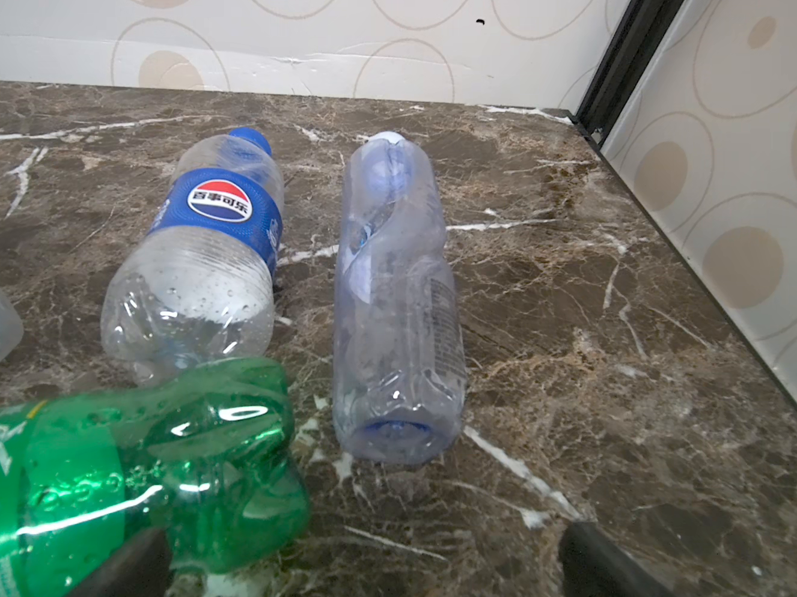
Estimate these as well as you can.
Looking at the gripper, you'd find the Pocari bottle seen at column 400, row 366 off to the right in this shot.
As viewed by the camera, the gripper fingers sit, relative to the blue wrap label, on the right.
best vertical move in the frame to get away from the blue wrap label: down
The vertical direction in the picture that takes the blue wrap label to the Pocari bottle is down.
